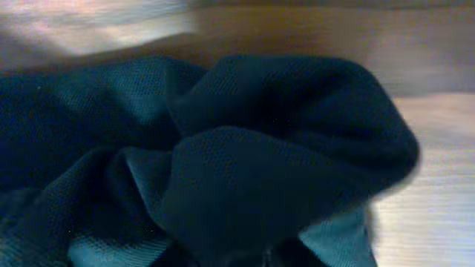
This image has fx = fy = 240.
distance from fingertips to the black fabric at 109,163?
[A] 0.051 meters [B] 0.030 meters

[A]

